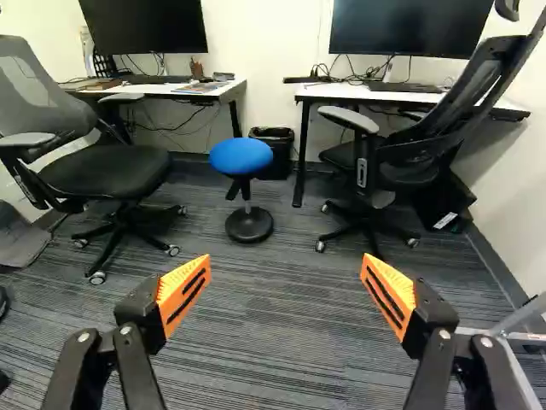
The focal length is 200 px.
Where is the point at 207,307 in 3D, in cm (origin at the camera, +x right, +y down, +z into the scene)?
(-36.2, 46.3, 100.4)

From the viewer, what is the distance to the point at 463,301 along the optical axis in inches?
40.64

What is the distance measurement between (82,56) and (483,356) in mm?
2418

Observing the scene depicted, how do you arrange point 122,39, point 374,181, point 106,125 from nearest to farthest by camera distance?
1. point 374,181
2. point 106,125
3. point 122,39

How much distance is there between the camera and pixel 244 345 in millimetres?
880

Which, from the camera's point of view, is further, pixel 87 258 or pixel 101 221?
pixel 101 221

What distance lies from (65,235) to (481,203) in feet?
9.075

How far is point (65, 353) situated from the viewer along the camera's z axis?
87mm

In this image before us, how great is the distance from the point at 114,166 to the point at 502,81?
1.523 meters

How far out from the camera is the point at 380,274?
0.479 feet

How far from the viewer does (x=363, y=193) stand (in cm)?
92.9

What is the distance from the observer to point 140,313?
0.107m

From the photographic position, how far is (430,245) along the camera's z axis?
4.331 ft

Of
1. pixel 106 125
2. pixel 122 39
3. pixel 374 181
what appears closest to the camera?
pixel 374 181

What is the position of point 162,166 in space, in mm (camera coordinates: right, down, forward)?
(-599, -243, 1027)

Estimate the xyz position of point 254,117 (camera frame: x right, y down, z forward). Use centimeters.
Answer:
(-22.9, -85.8, 180.1)

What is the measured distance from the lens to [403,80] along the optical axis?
1417mm

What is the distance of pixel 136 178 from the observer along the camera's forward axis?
2.953ft

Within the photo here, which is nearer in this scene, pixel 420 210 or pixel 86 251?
pixel 86 251

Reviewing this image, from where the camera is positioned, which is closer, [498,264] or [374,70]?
[498,264]

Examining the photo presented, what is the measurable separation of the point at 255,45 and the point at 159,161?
3.769ft

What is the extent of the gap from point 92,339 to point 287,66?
1839mm

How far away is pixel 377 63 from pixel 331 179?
2.966 ft
